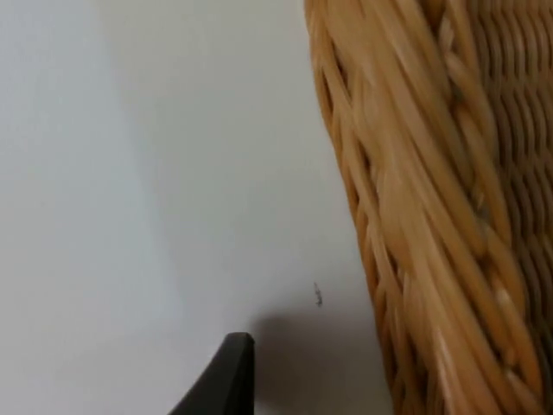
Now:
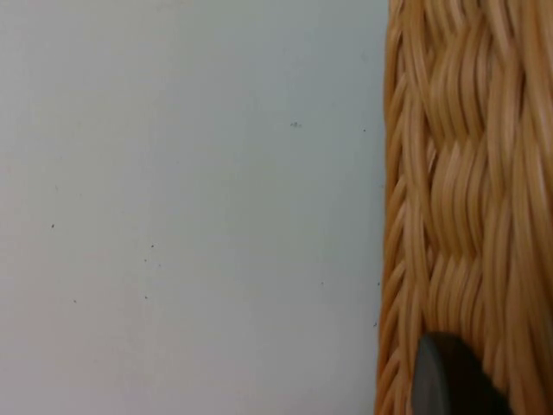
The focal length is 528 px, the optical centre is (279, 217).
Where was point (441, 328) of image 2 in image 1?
moved
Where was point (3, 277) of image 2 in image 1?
out of view
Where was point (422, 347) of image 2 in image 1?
on the gripper
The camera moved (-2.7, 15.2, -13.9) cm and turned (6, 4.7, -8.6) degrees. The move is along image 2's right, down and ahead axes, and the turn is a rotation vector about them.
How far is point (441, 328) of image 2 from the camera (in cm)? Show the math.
Same point in image 1: it moved, so can't triangulate
Depth by eye ≈ 12.1 cm
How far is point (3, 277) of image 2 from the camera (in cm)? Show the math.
Same point in image 1: out of view, so can't triangulate
Depth by eye ≈ 19.9 cm
